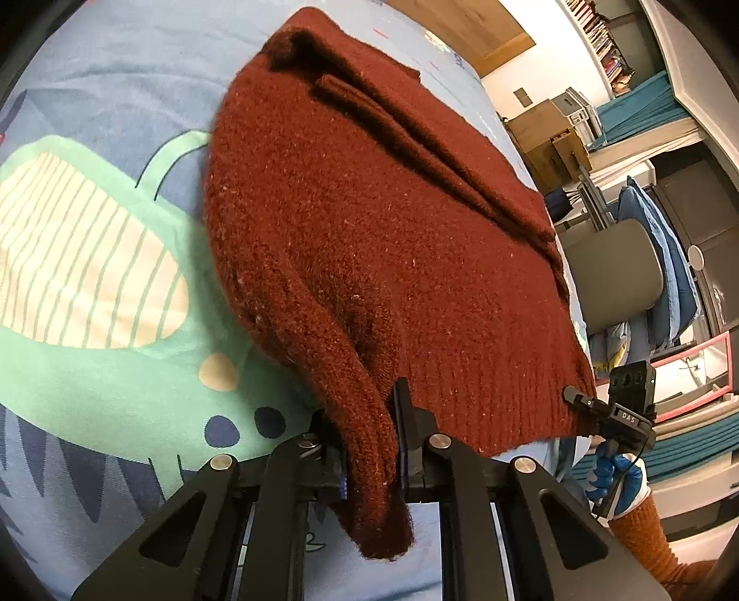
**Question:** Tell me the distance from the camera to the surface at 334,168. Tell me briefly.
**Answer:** About 0.137 metres from the camera.

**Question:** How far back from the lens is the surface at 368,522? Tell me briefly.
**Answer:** Looks like 0.072 metres.

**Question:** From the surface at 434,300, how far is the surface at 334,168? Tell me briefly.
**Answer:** Somewhere around 0.093 metres.

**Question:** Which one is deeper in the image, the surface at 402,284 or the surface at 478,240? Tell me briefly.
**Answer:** The surface at 478,240, I'd say.

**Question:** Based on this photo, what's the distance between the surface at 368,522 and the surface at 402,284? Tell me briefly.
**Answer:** Just about 0.112 metres.

